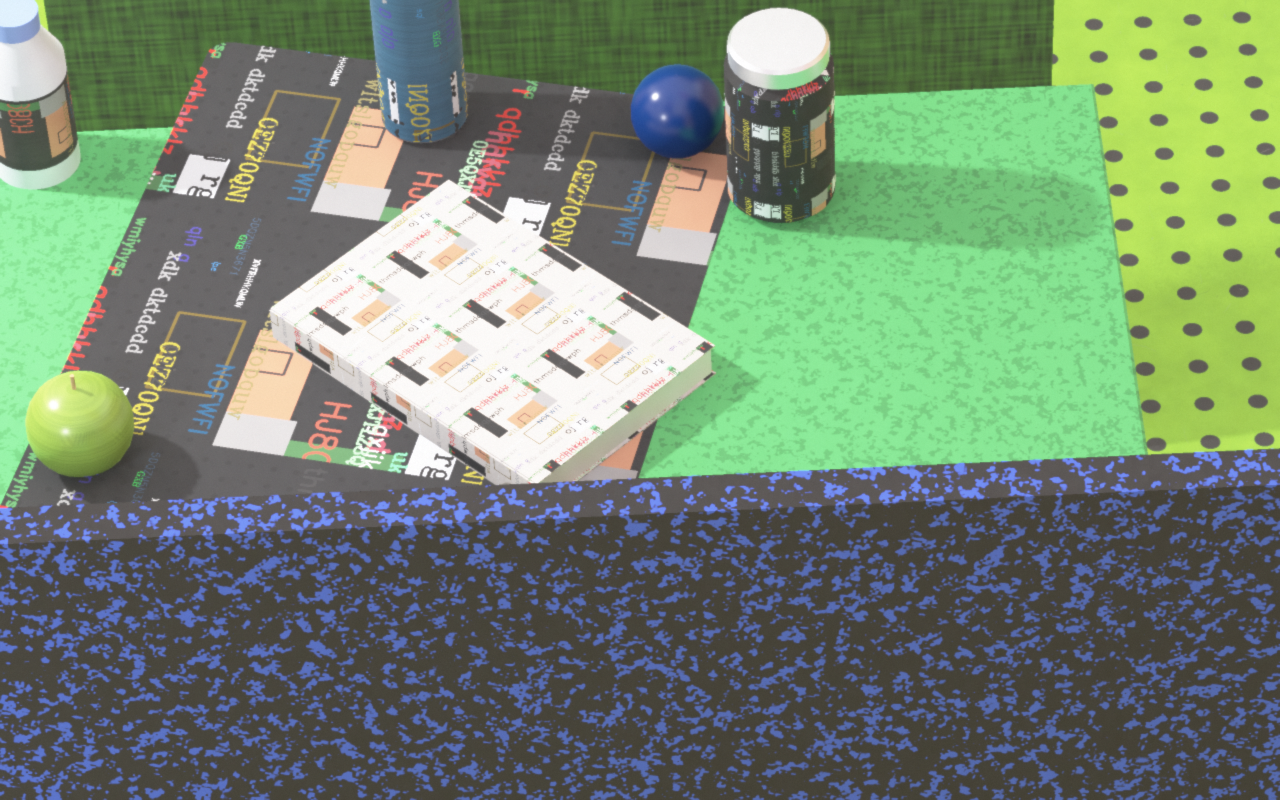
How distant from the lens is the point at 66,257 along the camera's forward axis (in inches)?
113.07

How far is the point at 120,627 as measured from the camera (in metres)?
1.927

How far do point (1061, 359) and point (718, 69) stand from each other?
64.9 cm

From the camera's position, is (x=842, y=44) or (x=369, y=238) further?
(x=842, y=44)

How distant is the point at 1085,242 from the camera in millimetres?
2848

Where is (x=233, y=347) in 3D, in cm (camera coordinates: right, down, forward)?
(-23.9, -3.1, 281.1)

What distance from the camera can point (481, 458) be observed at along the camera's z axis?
2.718 metres

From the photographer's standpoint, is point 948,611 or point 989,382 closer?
point 948,611

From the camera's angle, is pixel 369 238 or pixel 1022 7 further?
pixel 1022 7

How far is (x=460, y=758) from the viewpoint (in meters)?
1.989

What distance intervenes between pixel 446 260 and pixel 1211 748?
0.926 meters

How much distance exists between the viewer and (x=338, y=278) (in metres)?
2.816

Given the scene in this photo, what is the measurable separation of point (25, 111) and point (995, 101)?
591mm

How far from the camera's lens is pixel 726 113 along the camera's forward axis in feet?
9.299

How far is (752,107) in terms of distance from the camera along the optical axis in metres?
2.802

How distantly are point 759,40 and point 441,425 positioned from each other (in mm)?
299

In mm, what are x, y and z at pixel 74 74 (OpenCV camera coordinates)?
(-395, -228, 3350)
